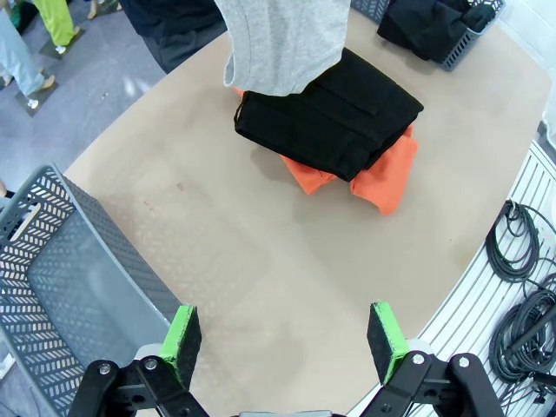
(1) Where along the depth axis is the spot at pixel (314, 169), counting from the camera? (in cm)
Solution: 43.1 cm
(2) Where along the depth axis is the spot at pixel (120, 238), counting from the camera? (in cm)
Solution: 41.1 cm
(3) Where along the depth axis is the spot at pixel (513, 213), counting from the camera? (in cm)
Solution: 56.7 cm
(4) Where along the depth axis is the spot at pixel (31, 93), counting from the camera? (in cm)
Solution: 148.9 cm
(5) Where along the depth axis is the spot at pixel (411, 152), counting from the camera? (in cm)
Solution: 43.0 cm
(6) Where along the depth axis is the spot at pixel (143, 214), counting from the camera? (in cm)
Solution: 44.7 cm
